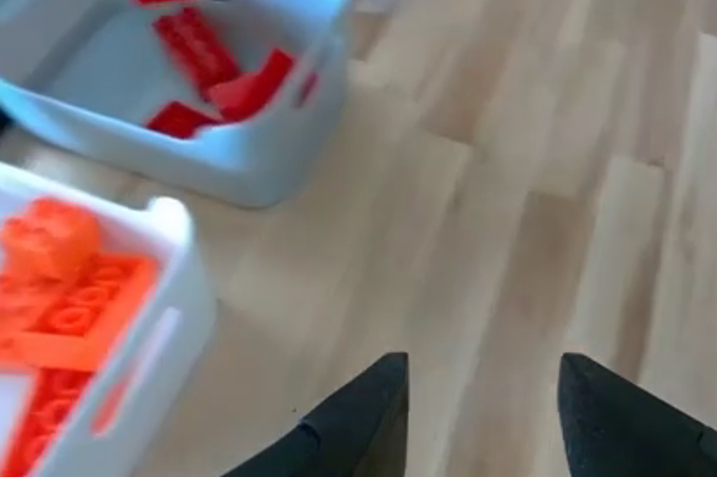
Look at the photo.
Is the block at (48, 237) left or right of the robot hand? Left.
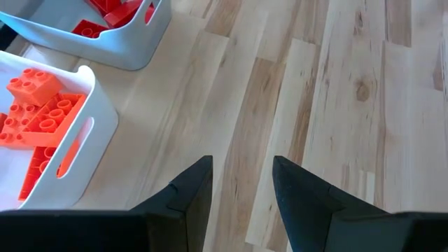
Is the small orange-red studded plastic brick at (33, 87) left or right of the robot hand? Left.
